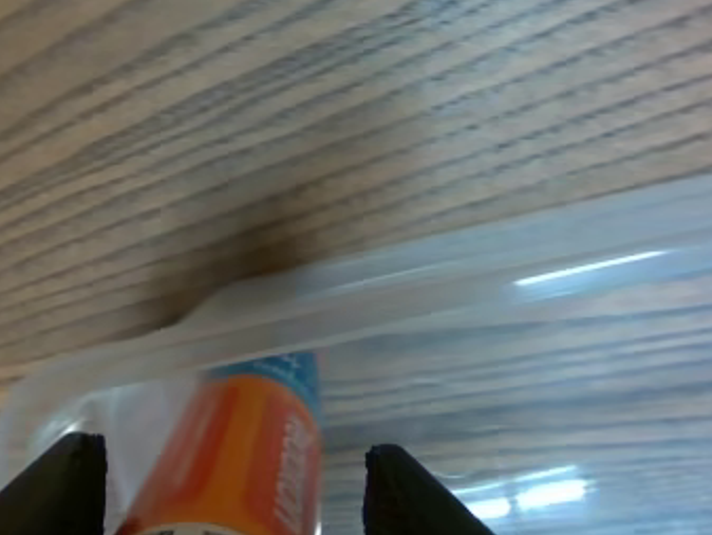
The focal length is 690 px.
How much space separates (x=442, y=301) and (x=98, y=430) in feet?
0.37

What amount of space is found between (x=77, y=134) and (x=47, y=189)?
0.02 m

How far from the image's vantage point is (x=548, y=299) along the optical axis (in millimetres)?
197

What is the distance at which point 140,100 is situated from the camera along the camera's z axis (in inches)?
7.45

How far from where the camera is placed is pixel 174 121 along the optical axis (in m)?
0.19

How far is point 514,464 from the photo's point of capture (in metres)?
0.21

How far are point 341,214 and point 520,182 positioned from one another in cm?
4.8

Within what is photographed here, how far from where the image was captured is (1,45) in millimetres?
187

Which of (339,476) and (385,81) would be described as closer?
(385,81)

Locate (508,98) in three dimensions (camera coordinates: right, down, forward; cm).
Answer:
(3.9, -4.5, 18.8)

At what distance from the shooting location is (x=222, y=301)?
19.9cm

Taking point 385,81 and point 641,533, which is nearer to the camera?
point 385,81

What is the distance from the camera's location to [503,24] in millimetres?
185

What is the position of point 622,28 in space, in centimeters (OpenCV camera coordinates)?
(6.6, -6.1, 18.5)

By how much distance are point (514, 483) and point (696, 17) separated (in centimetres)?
13.1

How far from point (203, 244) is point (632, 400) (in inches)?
4.89

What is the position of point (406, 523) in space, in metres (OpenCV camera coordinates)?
(0.005, 0.027, 0.077)

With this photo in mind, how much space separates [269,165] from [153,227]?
1.54 inches

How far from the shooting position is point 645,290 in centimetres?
19.6

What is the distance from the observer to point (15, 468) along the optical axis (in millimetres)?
210
